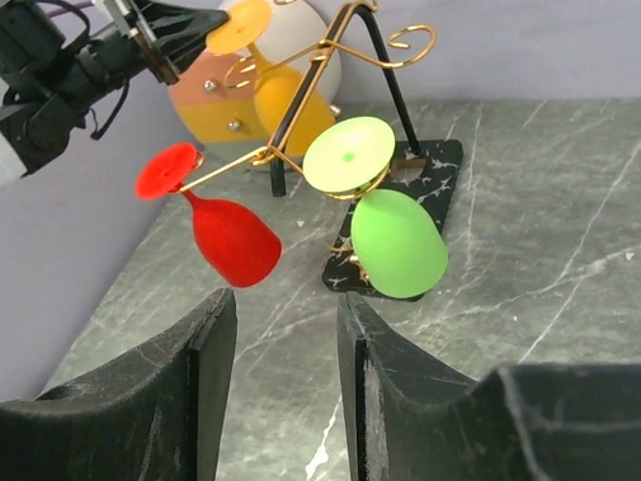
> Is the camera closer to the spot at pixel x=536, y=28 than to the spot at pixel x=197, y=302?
Yes
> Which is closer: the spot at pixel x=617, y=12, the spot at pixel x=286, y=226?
spot at pixel x=617, y=12
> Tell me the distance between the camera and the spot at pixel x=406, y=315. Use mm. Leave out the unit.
619
